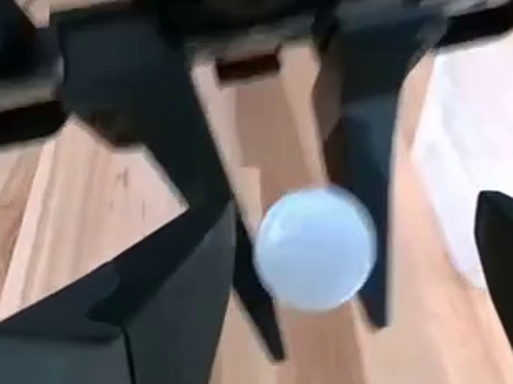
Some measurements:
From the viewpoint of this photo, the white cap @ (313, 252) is 12.2 cm away.
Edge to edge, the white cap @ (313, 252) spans 2.7 cm.
